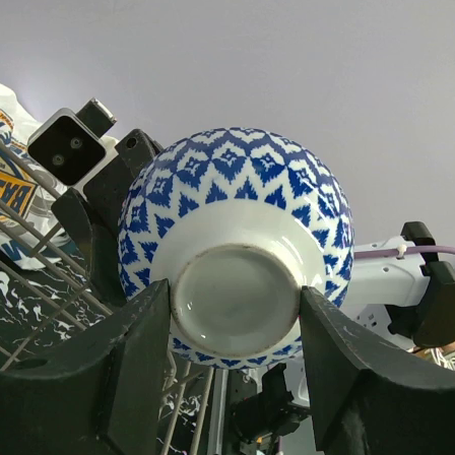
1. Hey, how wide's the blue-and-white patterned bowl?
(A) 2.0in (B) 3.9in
(B) 3.9in
